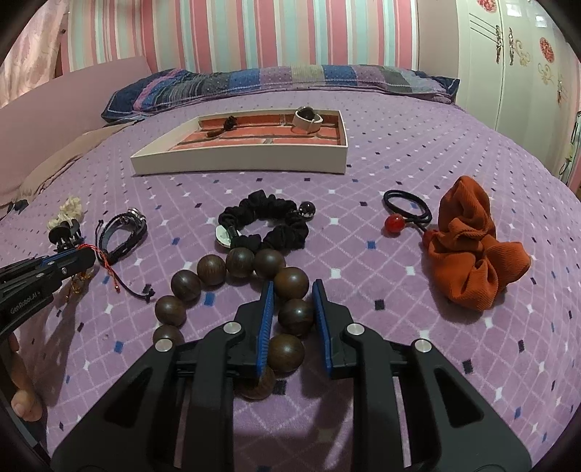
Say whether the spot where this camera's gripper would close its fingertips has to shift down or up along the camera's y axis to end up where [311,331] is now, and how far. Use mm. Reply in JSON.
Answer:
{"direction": "down", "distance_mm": 19}

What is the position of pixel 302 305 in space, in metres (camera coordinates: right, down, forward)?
(0.006, 0.038, 0.110)

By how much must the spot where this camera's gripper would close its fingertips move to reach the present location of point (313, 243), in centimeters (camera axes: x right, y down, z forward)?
(1.6, -2.7, 3.8)

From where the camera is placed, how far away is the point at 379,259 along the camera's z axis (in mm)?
151

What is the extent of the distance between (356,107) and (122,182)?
62.7 centimetres

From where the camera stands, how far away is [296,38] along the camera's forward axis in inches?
48.58

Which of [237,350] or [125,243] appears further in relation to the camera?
[125,243]

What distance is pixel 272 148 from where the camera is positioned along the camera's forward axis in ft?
0.822

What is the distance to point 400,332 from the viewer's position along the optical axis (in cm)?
10.9

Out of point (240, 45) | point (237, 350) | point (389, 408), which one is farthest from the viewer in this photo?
point (240, 45)

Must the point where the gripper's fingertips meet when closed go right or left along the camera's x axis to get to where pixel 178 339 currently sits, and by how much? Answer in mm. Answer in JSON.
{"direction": "left", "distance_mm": 62}

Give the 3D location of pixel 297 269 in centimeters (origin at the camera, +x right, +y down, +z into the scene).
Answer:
(0.5, 2.2, 12.6)

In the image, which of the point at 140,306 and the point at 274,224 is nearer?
the point at 140,306

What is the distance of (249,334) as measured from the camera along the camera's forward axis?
0.077m

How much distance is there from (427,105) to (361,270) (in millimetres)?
1030

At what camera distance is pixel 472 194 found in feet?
0.364

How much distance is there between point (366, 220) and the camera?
18.3 centimetres

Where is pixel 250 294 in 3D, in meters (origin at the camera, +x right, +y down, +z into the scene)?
(-0.025, 0.040, 0.137)

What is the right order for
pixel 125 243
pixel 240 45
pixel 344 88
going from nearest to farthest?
pixel 125 243, pixel 344 88, pixel 240 45

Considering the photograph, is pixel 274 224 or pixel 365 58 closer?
pixel 274 224

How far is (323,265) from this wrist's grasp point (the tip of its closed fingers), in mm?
34

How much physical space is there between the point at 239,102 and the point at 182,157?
621mm

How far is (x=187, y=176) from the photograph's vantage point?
278 millimetres

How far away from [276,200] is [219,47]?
6.238 ft

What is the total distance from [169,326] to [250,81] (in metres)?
1.201

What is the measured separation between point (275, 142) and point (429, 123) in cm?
44.3

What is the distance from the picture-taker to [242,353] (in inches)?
2.66
